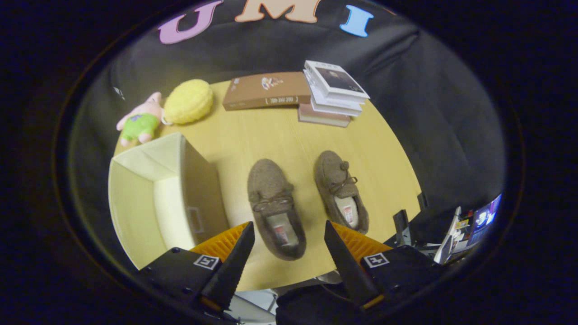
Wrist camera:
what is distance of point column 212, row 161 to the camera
32.3 centimeters
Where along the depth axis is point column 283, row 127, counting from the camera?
40.3 centimeters
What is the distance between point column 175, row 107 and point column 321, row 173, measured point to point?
43.3 centimeters
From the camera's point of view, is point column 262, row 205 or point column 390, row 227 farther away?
Point column 390, row 227
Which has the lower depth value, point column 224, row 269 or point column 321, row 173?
Point column 224, row 269
